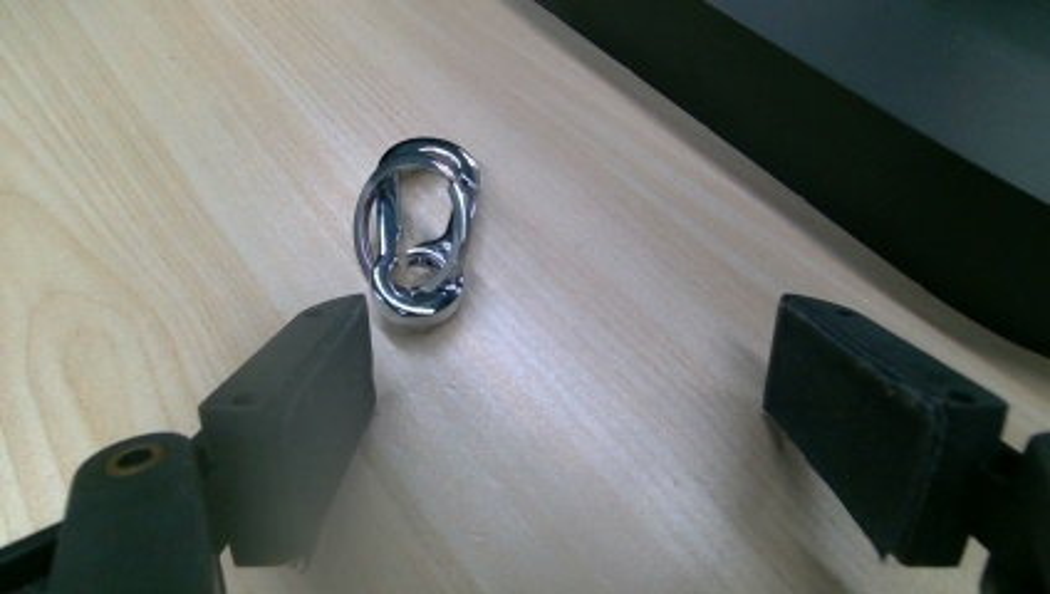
(1) What gripper opening do I need for the silver carabiner located at (422, 305)? (in meters) No need to be exact.
Solution: approx. 0.02 m
(2) Can you tell how far the silver carabiner located at (422, 305) is from the camera? (in meters) No need to be exact.
Solution: approx. 0.11 m
